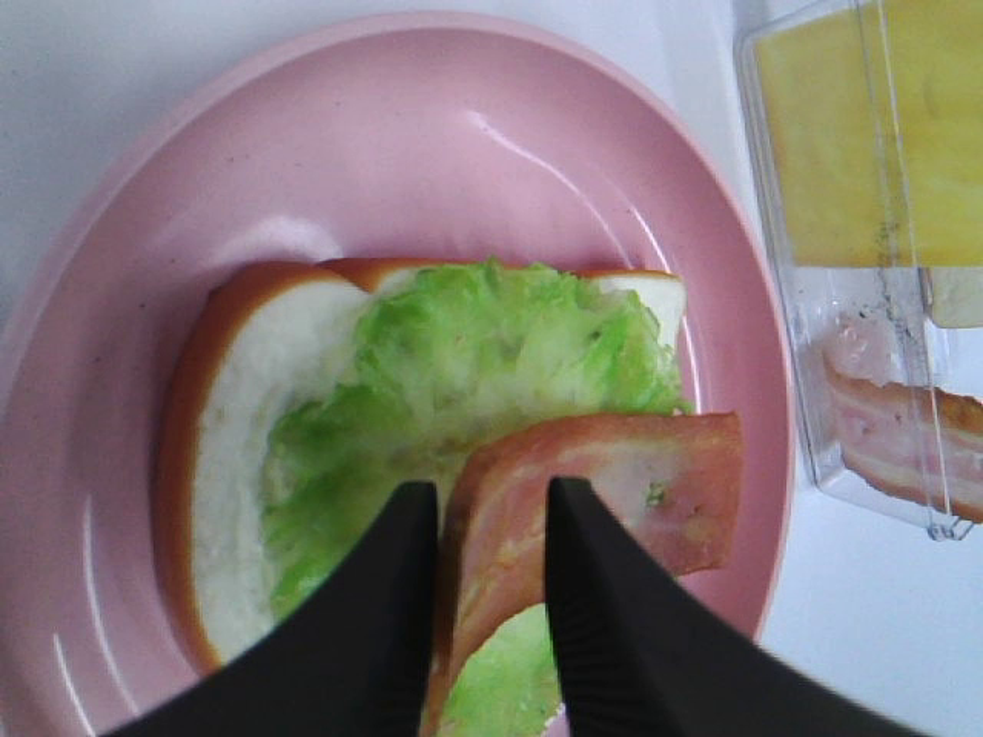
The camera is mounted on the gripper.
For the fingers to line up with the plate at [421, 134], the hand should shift 0.014 m left.
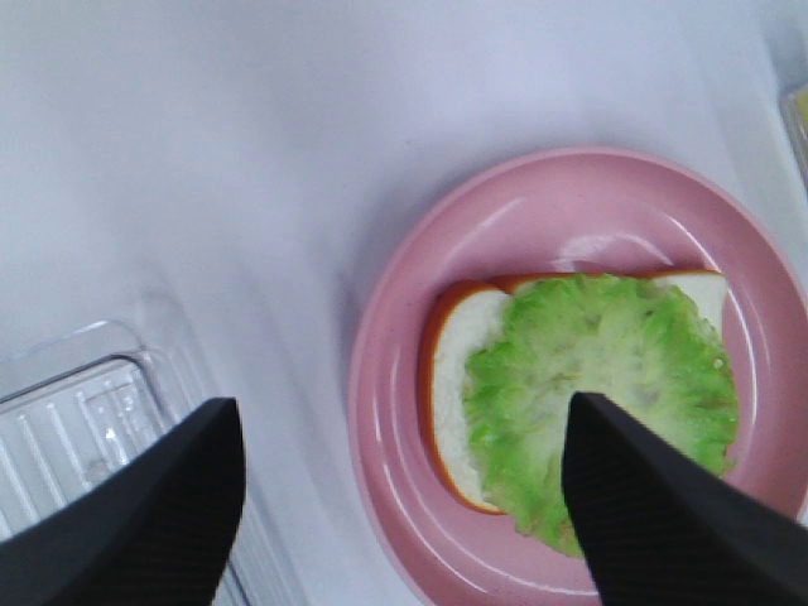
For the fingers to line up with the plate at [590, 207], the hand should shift 0.085 m right.
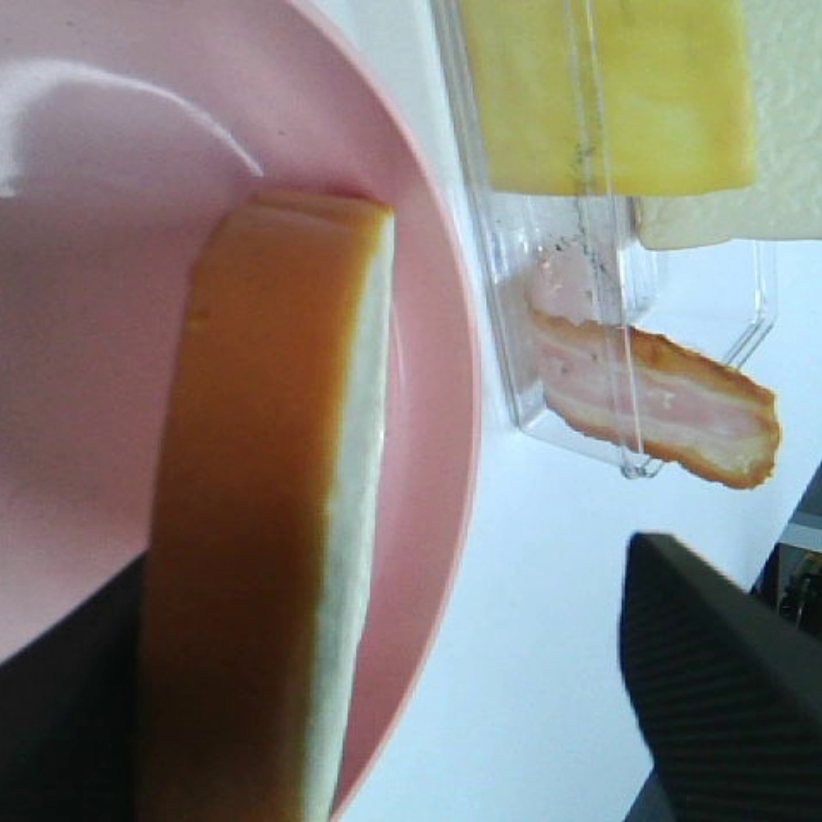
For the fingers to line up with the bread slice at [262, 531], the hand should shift 0.014 m left.
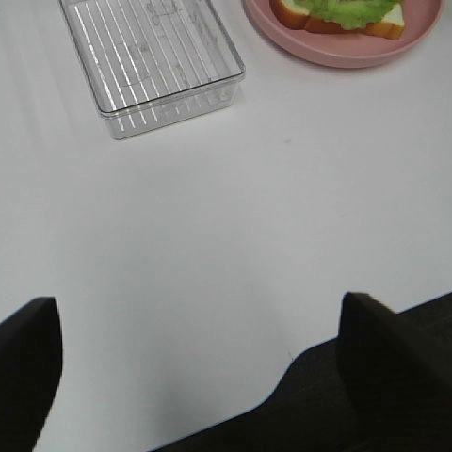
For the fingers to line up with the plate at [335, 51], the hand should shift 0.143 m right.
